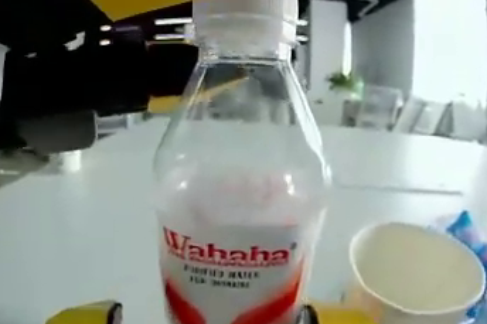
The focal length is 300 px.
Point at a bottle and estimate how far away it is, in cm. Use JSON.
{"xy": [241, 169], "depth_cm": 7.2}
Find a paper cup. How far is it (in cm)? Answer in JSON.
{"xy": [421, 279], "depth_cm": 11.8}
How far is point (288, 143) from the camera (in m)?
0.074
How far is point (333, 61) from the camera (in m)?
4.781
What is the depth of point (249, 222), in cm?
7.2
